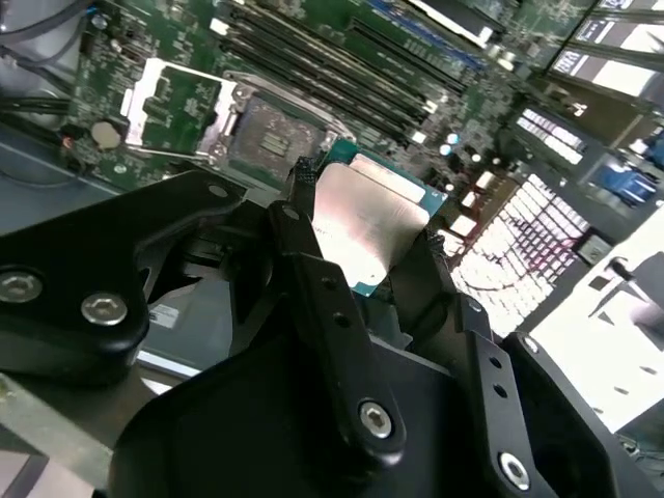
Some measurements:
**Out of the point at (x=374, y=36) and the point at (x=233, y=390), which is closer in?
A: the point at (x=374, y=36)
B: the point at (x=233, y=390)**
B

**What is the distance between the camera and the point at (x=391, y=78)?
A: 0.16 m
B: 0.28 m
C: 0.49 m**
B

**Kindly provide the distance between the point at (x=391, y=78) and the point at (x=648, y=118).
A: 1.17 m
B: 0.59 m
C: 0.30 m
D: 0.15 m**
D

